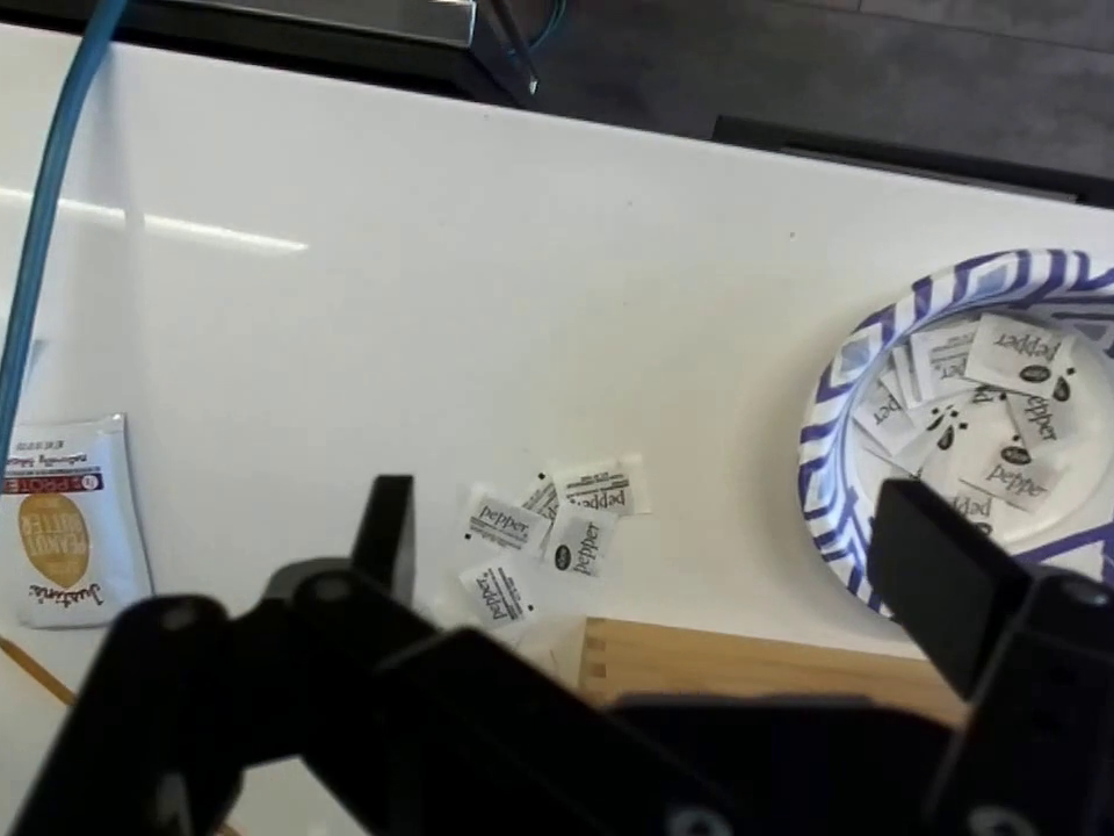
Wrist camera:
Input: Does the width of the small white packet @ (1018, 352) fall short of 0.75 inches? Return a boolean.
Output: False
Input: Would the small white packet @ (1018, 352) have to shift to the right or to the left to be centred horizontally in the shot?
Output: Left
